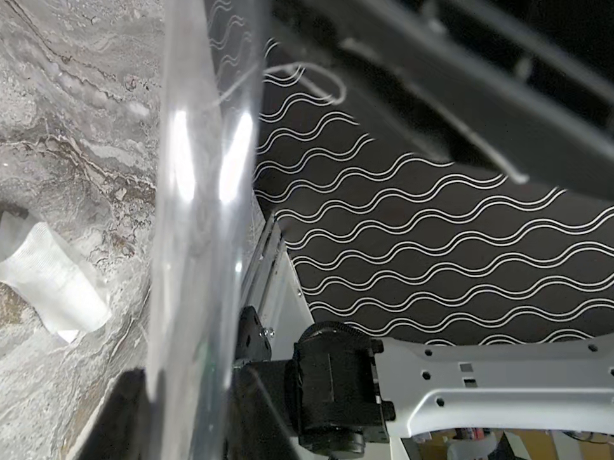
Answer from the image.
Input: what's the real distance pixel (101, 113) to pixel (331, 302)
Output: As the crow flies, pixel (101, 113) to pixel (331, 302) is 521 millimetres.
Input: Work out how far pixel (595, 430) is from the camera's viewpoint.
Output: Pixel (595, 430) has a depth from the camera of 393 millimetres.
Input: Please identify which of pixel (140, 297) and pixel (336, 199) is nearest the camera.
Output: Weighing pixel (140, 297) against pixel (336, 199) for camera distance, the nearer is pixel (140, 297).
